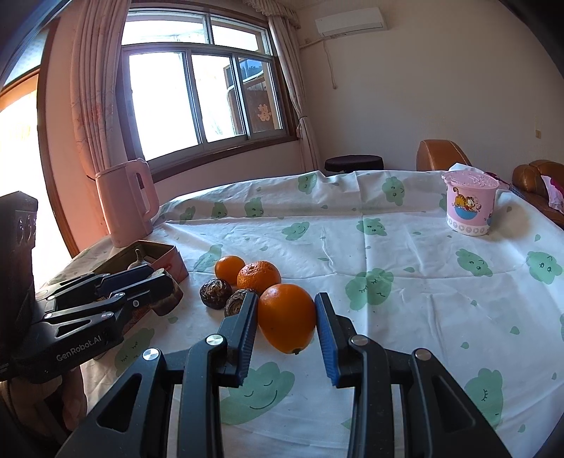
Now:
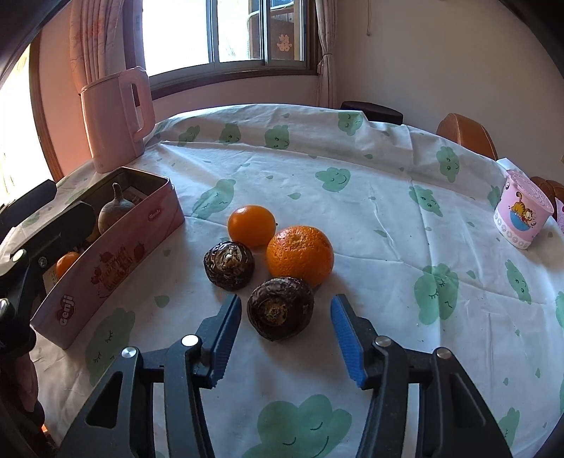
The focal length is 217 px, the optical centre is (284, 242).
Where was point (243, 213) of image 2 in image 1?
[223, 261]
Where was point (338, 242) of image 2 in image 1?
[292, 272]
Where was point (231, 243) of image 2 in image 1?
[216, 279]
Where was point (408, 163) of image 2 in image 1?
[357, 202]
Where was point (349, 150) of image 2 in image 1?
[308, 206]
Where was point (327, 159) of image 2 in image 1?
[292, 217]
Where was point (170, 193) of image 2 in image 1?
[176, 255]
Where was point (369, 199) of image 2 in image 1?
[321, 239]
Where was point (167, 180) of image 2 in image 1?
[174, 246]
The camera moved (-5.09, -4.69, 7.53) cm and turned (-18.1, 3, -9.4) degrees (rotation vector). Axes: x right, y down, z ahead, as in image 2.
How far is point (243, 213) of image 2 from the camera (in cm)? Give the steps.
Match in image 1: (223, 261)
Lens distortion: small
Corrected for the turn = (223, 261) rotated by (18.1, -3, 9.4) degrees = (212, 180)
Parallax in y = 180 - 213 = -33 px
Pixels from centre = 180 - 242 = -62 px
Depth = (focal length × move down - pixels from centre × move ahead) / parallax = (217 × (-4.69) - (-62) × 7.53) / (-33) = (-1017.73 - (-466.86)) / (-33) = -550.87 / (-33) = 16.7 cm
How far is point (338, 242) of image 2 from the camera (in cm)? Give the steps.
Match in image 1: (292, 272)
Lens distortion: small
Corrected for the turn = (292, 272) rotated by (18.1, -3, 9.4) degrees = (281, 203)
Parallax in x = 281 - 338 = -57 px
Pixels from centre = 281 - 284 = -3 px
Depth = (focal length × move right - pixels from centre × move ahead) / parallax = (217 × (-5.09) - (-3) × 7.53) / (-57) = (-1104.53 - (-22.59)) / (-57) = -1081.94 / (-57) = 19.0 cm
